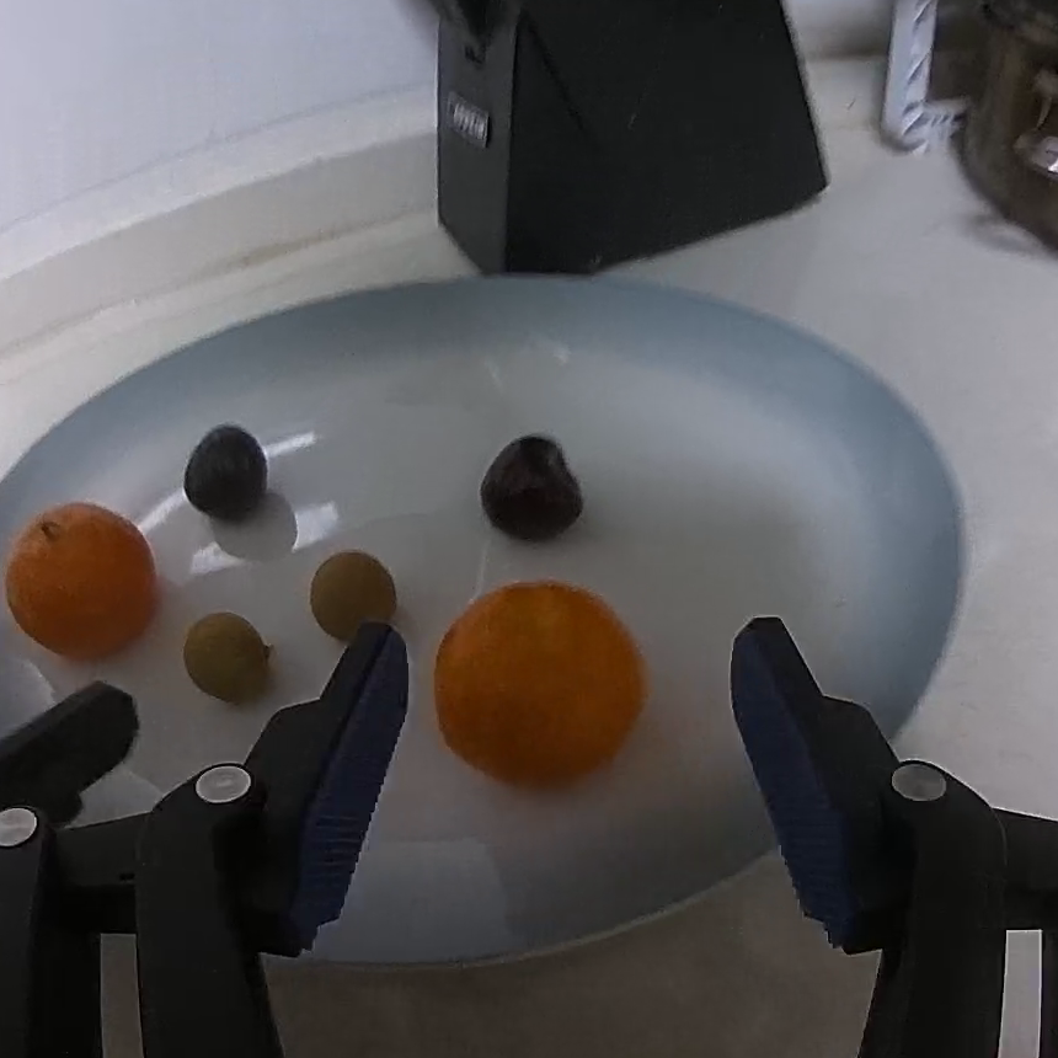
narrower than 0.02 metres, the large orange near [539, 676]? (Y/N) Answer: N.
Say the depth of the oval plate near [751, 475]. Answer: The depth is 0.223 metres.
Quick one: depth of the large orange near [539, 676]? Answer: The camera is 0.148 metres from the large orange near [539, 676].
